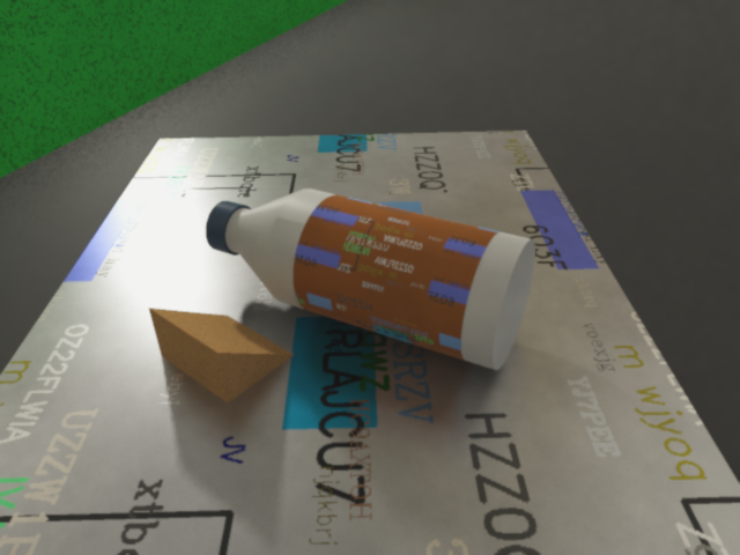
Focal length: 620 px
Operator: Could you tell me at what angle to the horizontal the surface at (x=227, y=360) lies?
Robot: 90 degrees
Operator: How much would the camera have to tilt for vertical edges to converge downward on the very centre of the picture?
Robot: 56 degrees
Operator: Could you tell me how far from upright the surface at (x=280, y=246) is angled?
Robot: 32 degrees
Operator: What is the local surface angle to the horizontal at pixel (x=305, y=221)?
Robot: 30 degrees
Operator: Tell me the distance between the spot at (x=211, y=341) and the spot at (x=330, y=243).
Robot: 0.072 meters
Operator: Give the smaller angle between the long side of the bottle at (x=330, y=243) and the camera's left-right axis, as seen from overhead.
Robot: 27 degrees
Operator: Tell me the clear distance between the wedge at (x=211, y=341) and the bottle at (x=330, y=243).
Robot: 0.021 meters
